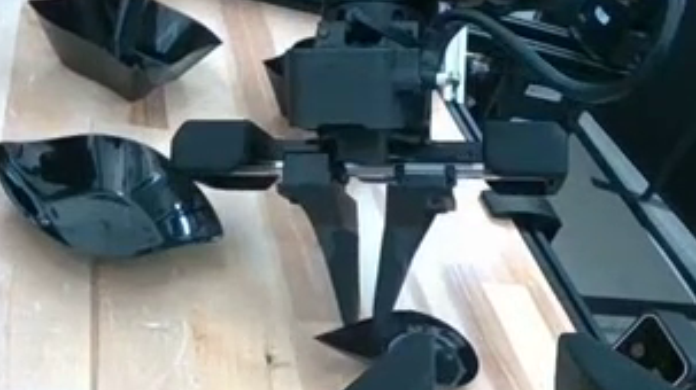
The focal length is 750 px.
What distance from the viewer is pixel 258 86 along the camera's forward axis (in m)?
0.55

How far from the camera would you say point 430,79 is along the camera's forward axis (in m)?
0.32

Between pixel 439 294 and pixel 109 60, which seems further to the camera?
pixel 109 60

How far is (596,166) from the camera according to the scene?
8.586 ft

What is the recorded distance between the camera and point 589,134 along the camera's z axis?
2.75m

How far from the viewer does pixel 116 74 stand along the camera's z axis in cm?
47.5

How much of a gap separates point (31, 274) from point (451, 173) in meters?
0.20

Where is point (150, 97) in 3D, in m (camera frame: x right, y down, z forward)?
(-0.123, -0.061, 0.493)

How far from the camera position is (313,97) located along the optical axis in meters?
0.31

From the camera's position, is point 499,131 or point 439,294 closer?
point 499,131

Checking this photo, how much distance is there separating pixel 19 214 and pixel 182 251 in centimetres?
7.7

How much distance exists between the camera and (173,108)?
0.49 m

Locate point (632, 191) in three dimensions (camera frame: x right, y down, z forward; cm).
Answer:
(98.7, -1.2, 248.8)

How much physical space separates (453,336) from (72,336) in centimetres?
18.5

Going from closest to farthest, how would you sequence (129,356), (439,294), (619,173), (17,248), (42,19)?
(129,356) → (17,248) → (439,294) → (42,19) → (619,173)

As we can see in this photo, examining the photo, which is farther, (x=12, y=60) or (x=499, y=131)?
(x=12, y=60)

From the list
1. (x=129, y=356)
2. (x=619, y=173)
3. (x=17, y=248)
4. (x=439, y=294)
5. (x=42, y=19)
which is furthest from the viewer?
(x=619, y=173)

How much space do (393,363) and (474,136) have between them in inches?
20.87

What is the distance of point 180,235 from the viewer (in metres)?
0.37

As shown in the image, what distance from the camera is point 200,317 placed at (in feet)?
1.19

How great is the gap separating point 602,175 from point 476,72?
6.516 feet

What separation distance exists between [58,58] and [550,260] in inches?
13.54

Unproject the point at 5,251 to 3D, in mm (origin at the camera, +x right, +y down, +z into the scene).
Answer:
(-155, 27, 358)
